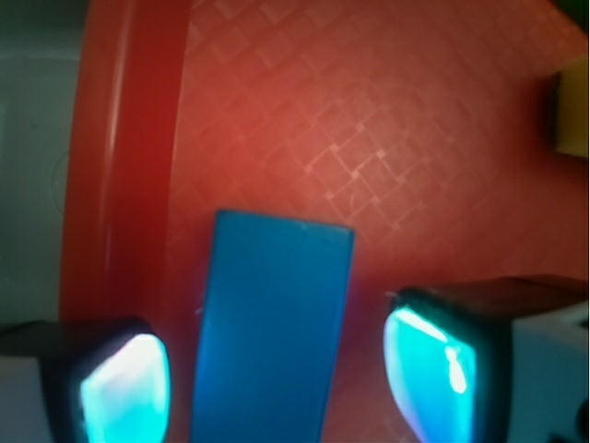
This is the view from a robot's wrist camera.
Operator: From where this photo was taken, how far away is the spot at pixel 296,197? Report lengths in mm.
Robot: 102
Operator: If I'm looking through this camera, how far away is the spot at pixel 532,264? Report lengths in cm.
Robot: 10.7
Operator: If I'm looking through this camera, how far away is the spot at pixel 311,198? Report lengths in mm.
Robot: 102
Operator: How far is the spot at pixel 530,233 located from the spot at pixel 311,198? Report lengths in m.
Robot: 0.084
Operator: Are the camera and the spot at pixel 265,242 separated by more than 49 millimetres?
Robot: Yes
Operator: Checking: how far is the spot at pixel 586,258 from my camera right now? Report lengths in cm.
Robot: 10.9
